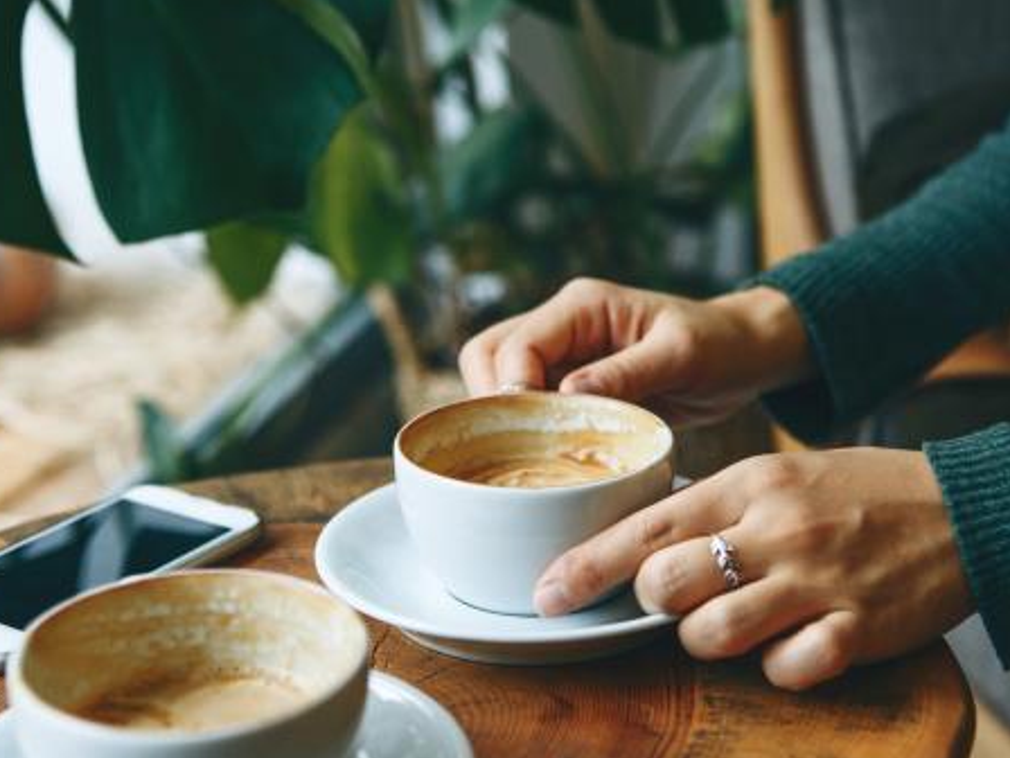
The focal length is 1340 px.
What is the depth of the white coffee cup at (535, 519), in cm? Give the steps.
Opposite edges: (393, 481), (675, 481)
True span ≈ 14.6 cm
Apparent span = 675 − 393 = 282 px
Distance = focal length × true span / apparent span = 1340 × 14.6 / 282 = 69.4 cm
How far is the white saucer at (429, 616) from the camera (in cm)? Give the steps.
Opposite edges: (335, 514), (633, 646)
True span ≈ 16.9 cm
Apparent span = √((633 − 335)² + (646 − 514)²) = 326 px
Distance = focal length × true span / apparent span = 1340 × 16.9 / 326 = 69.5 cm
